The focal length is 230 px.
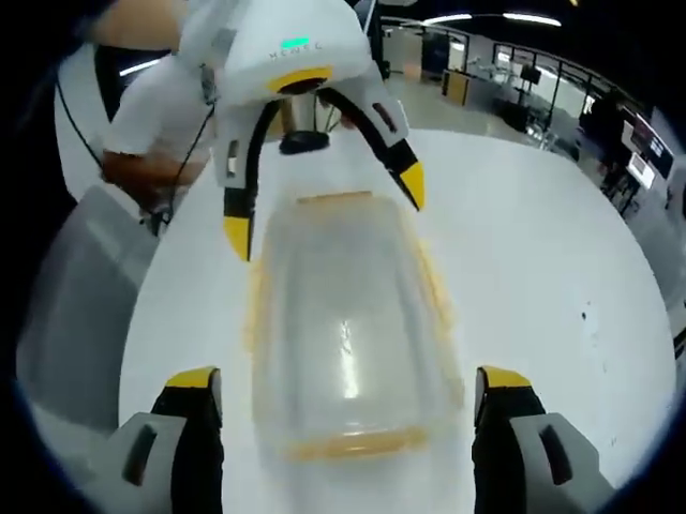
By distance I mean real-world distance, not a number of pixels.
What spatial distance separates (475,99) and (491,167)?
4.169m

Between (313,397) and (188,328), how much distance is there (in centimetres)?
15.3

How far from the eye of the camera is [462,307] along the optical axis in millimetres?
195

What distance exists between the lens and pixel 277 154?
1.316 ft

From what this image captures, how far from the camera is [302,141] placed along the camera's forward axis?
0.377m

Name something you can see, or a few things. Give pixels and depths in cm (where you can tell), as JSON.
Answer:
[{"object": "white sleeve", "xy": [150, 118]}, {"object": "container", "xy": [343, 332], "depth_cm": 18.9}]

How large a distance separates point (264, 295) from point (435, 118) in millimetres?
3295

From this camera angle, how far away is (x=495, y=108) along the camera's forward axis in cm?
272.4

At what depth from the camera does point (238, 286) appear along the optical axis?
0.728 feet

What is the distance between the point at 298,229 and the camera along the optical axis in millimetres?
267

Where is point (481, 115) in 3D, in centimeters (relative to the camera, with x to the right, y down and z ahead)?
(234.3, -259.4, 280.0)

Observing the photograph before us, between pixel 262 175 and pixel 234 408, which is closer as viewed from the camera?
pixel 234 408

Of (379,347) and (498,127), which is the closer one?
(379,347)

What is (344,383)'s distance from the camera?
0.162 m

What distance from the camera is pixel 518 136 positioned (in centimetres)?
240.4

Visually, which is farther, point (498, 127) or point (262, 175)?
point (498, 127)

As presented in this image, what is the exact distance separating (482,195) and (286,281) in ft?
1.014

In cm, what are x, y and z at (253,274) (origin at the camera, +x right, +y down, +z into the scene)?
(-10.1, 1.2, 23.0)
